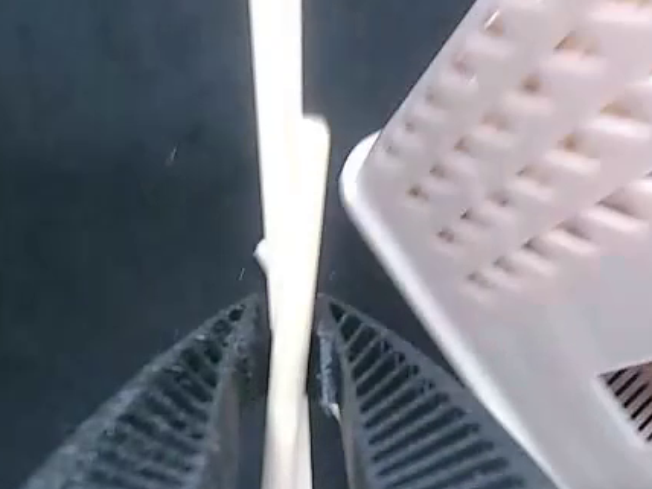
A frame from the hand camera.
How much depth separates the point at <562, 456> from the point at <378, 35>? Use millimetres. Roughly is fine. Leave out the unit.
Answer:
44
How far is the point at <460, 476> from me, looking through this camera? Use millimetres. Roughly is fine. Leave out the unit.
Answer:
90
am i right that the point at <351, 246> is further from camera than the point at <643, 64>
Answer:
Yes.
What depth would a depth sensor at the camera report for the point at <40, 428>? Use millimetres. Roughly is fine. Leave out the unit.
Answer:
190
